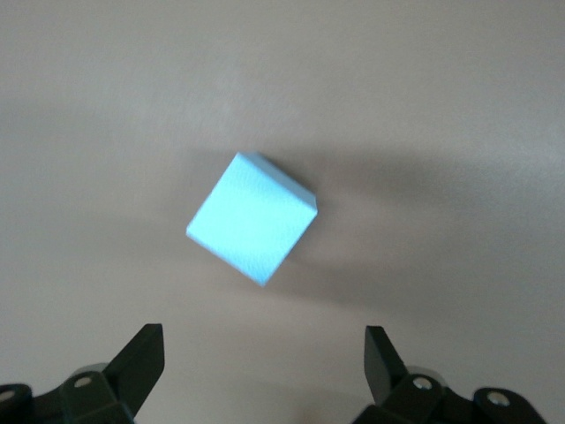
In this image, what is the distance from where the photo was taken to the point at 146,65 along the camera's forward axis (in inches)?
9.91

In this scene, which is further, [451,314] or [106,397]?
[451,314]

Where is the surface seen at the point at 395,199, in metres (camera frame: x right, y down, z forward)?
(0.084, -0.013, 0.260)

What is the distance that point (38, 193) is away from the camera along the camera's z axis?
0.913 feet

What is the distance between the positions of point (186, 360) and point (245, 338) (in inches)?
2.32

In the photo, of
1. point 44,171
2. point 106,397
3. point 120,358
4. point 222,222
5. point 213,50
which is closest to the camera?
point 106,397

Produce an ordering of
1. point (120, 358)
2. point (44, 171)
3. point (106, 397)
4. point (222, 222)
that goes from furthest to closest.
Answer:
point (44, 171) → point (222, 222) → point (120, 358) → point (106, 397)

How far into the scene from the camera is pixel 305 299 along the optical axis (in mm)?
282

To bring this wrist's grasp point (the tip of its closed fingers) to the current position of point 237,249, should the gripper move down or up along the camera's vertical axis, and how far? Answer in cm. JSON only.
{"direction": "up", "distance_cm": 4.1}

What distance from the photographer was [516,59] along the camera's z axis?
0.234 meters

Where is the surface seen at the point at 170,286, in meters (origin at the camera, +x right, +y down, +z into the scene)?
(-0.097, 0.060, 0.288)

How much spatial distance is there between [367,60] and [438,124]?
6.9cm

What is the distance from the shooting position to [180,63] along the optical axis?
25.0 centimetres

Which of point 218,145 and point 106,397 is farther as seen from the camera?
point 218,145

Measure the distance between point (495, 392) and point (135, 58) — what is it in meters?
0.284

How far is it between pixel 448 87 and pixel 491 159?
6.2 centimetres

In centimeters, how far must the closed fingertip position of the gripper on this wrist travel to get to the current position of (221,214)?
8.3

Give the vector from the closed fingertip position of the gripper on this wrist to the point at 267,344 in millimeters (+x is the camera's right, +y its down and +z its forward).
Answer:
(-5, 49, 129)

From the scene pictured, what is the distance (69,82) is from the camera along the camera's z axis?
0.258m

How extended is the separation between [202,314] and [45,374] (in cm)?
16.7

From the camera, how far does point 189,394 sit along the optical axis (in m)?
0.310

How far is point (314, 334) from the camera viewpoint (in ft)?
0.946

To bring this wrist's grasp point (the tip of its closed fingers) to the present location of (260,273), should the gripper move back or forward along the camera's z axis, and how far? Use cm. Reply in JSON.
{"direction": "forward", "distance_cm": 5.2}

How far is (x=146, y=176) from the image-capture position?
0.884 ft

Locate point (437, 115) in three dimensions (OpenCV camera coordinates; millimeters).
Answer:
(110, -73, 245)

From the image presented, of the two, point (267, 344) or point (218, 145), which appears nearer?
point (218, 145)

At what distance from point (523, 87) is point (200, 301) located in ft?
0.961
